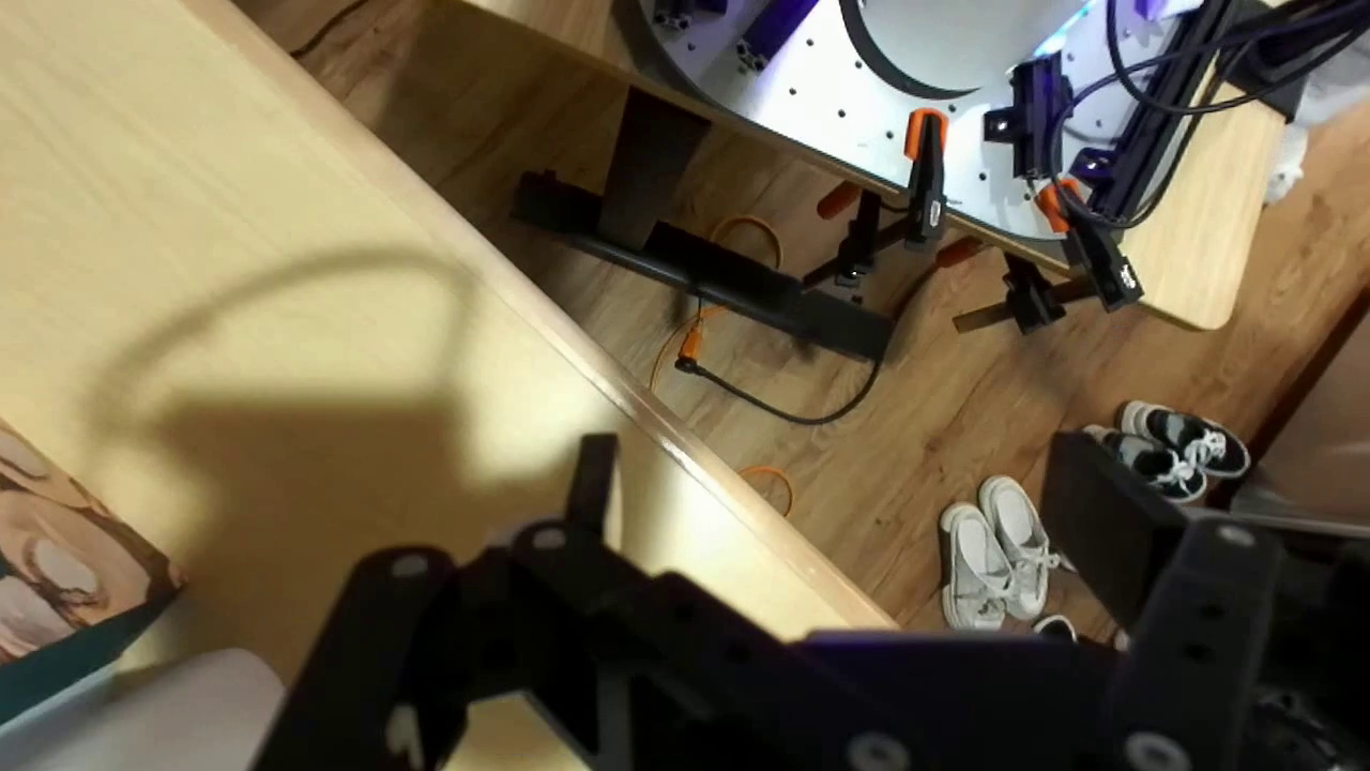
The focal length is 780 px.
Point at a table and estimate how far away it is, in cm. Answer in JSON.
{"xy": [160, 160], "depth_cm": 52.2}
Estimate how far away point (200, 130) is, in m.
0.53
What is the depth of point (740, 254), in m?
1.37
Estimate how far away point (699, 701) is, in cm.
8.1
